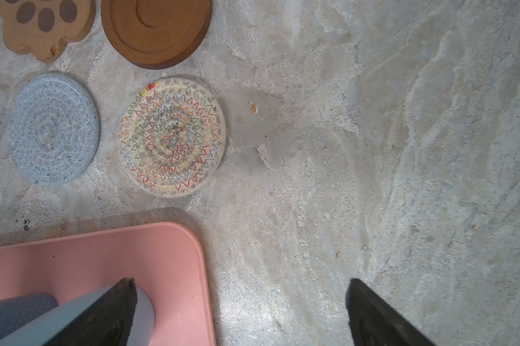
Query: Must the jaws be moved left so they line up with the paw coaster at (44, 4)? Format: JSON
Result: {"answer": true}
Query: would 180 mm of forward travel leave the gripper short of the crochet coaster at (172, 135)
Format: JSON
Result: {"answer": false}
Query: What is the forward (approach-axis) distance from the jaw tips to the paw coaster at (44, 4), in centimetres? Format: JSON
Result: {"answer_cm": 21.8}
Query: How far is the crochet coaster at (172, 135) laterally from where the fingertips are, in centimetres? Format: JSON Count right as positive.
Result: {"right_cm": -5.7}
